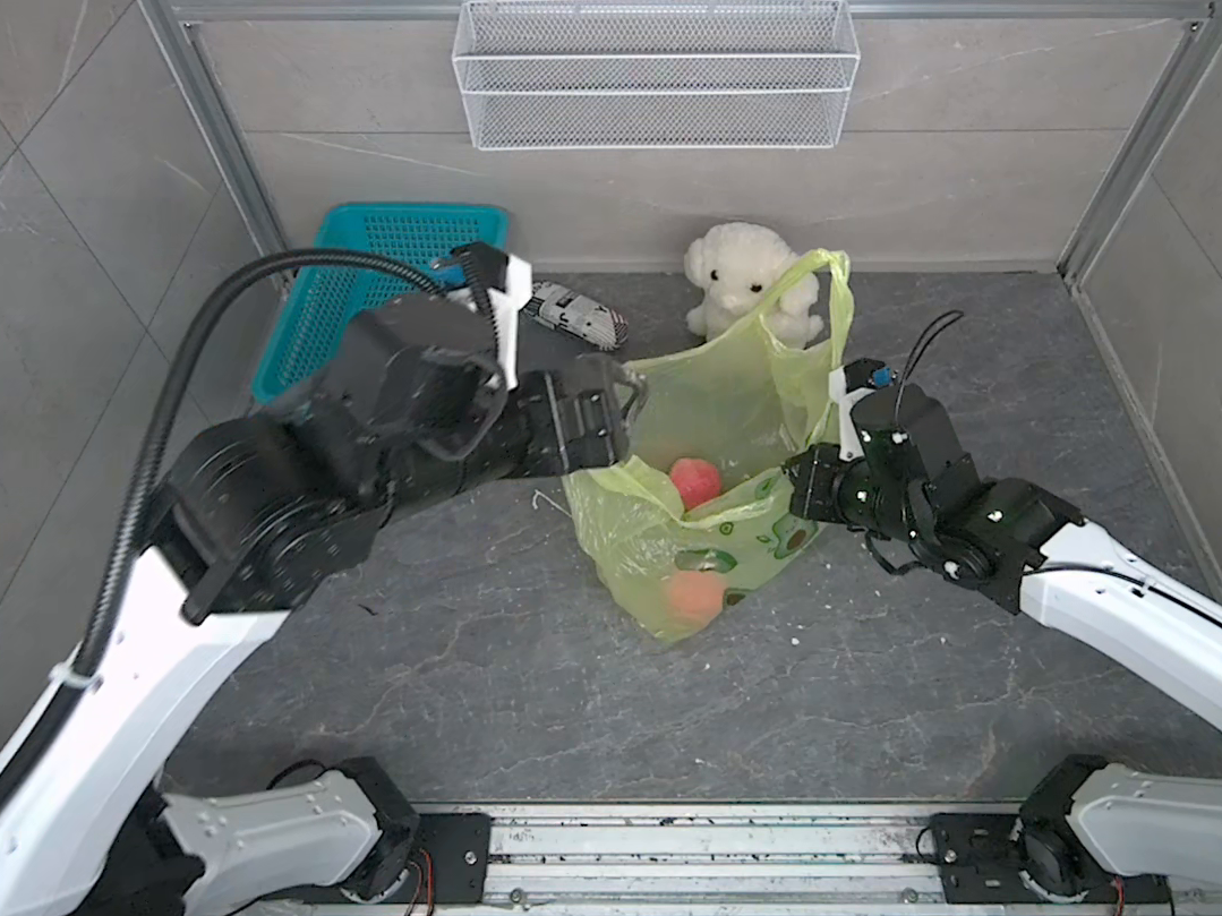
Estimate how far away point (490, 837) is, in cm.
77.2
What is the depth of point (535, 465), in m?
0.498
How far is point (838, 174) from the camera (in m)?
1.147
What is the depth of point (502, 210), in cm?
120.0
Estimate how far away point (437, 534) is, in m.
0.965
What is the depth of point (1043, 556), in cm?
54.0
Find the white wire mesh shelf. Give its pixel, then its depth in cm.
(786, 82), 90.0 cm
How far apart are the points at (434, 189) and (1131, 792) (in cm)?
101.7
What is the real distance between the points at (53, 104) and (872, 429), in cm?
80.9
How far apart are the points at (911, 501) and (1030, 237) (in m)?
0.787
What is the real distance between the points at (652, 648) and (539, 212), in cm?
62.8
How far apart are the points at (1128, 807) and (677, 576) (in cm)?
39.0
